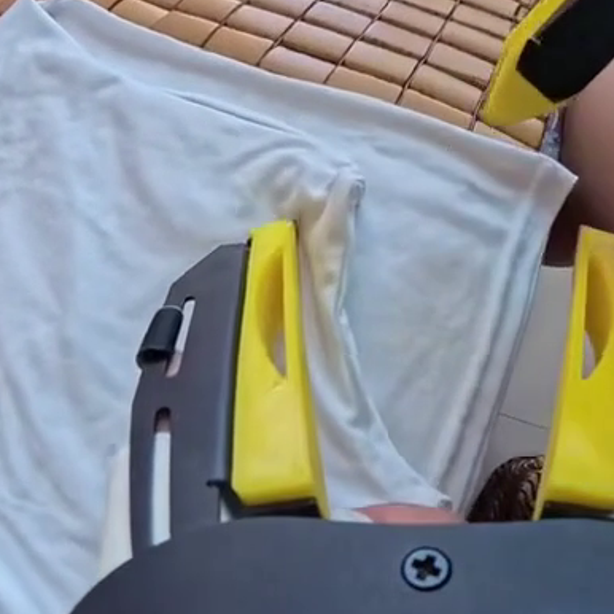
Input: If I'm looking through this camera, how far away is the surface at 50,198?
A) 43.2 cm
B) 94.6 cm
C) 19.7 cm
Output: C) 19.7 cm
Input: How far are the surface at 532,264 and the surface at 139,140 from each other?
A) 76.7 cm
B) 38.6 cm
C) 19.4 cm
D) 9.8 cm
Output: C) 19.4 cm
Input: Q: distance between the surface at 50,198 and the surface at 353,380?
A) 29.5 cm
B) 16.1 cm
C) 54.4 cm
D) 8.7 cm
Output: B) 16.1 cm
